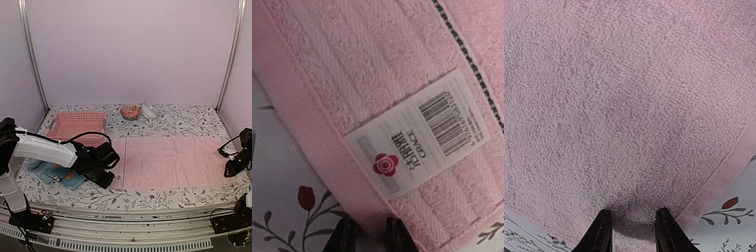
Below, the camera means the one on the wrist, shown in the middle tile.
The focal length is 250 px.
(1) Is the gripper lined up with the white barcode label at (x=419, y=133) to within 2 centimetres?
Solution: No.
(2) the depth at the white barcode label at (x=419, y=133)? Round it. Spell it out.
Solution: Nine centimetres.
